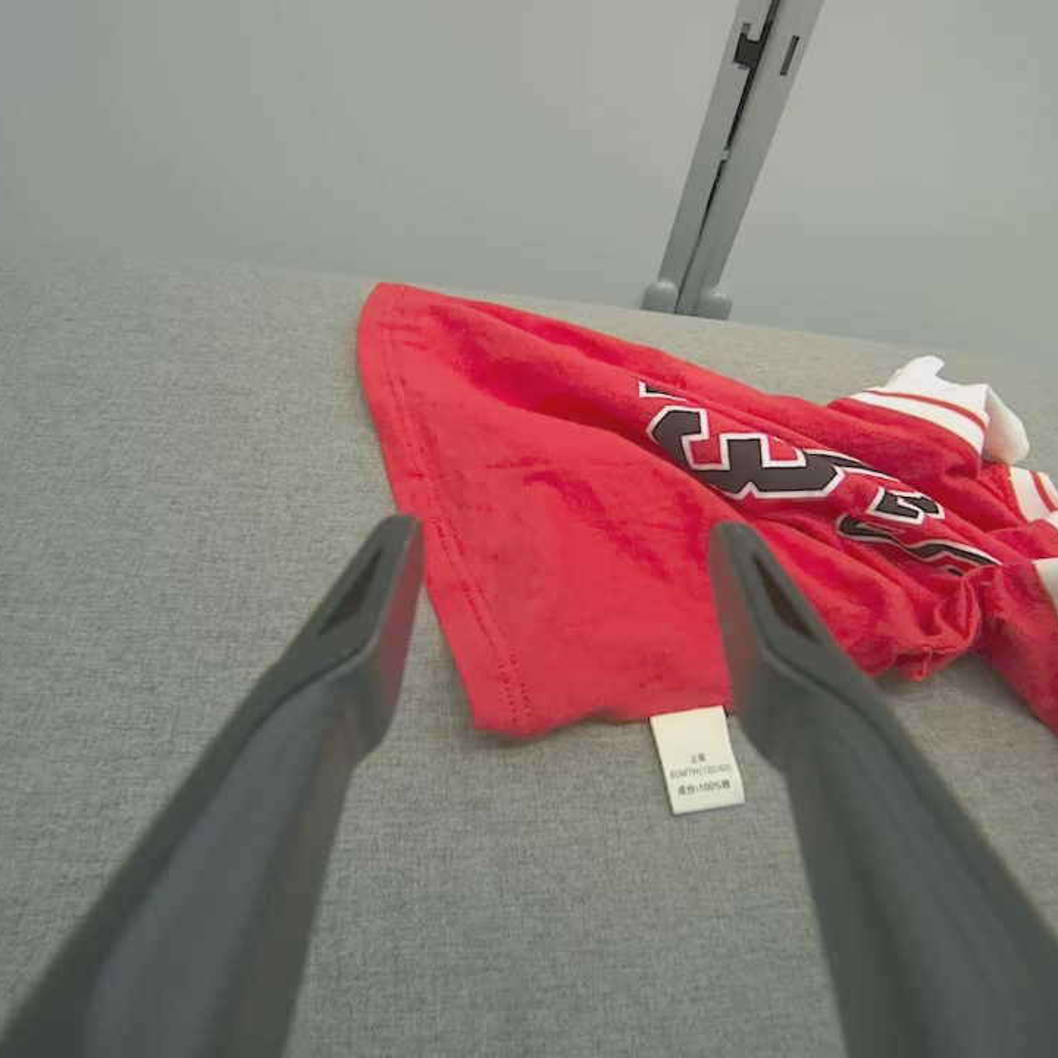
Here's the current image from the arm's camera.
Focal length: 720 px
please estimate depth for the white care label near 700,756
Report lengths in cm. Return JSON.
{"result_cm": 23}
Measured side to side, is the white care label near 700,756 larger than 5.9 centimetres? Return JSON.
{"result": false}
